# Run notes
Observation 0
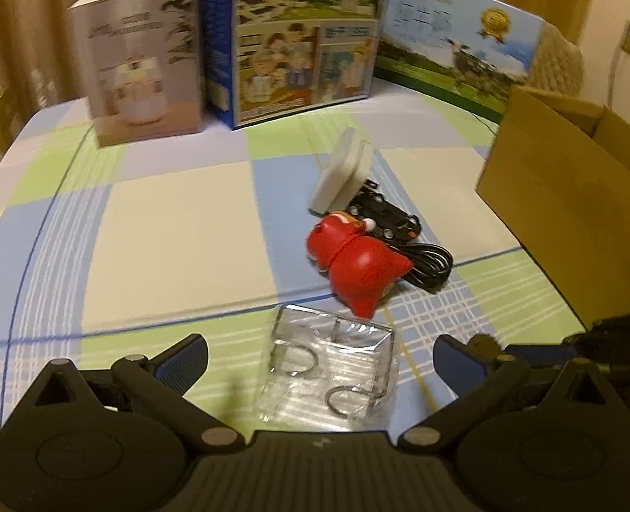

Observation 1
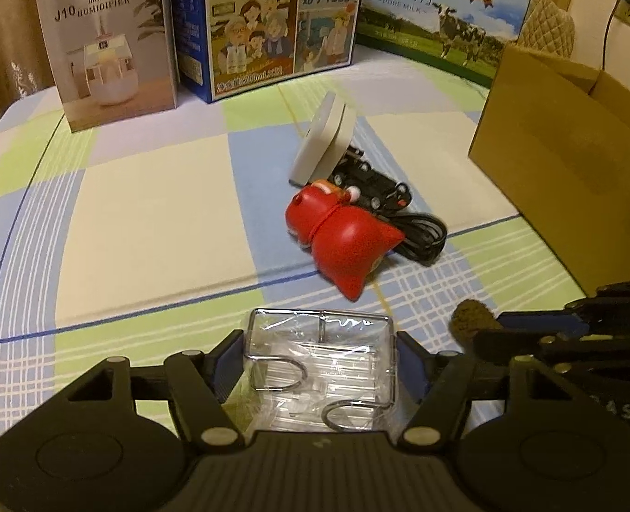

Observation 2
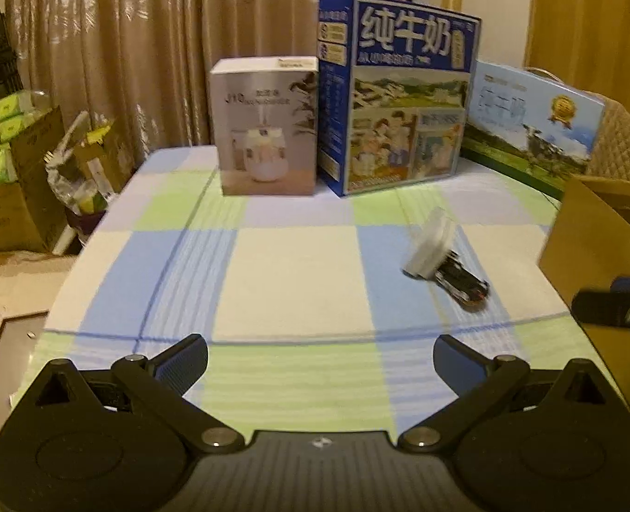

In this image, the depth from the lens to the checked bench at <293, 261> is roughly 383 mm.
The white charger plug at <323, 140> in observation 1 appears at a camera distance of 232 mm.
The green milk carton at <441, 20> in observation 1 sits 418 mm from the camera.
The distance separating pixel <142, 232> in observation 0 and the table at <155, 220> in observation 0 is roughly 18 mm.
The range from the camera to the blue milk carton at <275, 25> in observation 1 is 327 mm.
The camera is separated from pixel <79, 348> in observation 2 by 272 mm.
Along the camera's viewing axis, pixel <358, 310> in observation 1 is 211 mm out.
